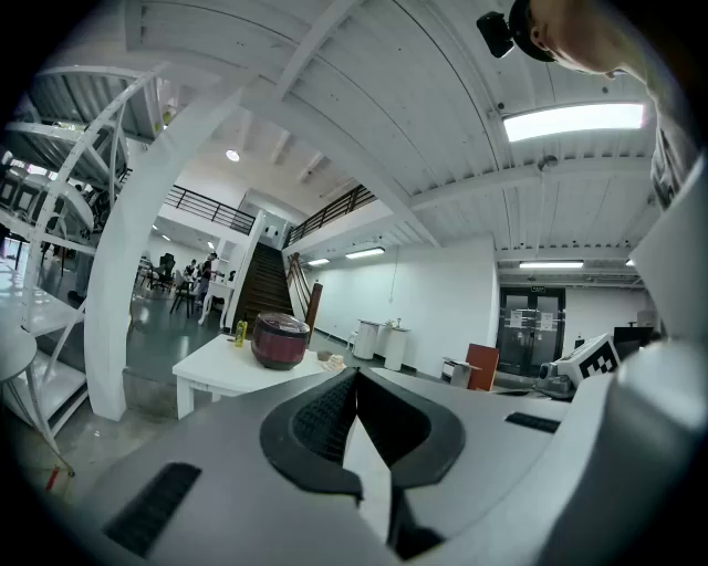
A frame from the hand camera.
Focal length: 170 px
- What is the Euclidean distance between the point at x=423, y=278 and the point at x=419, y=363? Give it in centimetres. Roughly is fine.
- Estimated: 161 centimetres.
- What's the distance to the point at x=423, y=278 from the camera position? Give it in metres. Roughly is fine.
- Close to 3.15 metres.
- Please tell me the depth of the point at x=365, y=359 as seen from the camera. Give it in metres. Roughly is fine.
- Approximately 3.09 metres.
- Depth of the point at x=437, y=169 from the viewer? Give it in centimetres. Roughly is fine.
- Roughly 160 centimetres.
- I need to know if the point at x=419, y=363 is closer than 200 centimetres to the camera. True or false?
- False
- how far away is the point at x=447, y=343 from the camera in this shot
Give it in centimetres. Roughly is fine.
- Estimated at 249 centimetres.
